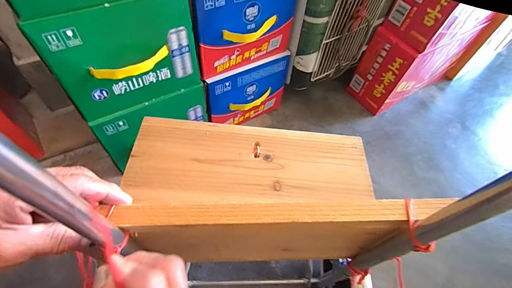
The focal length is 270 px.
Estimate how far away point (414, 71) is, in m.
0.69
